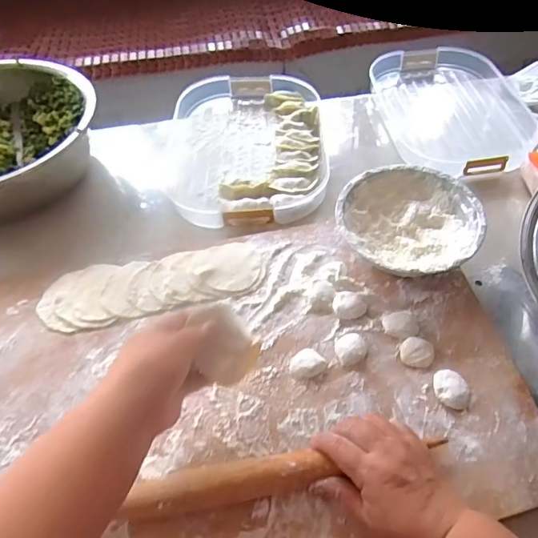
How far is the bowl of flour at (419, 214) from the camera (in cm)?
53.8
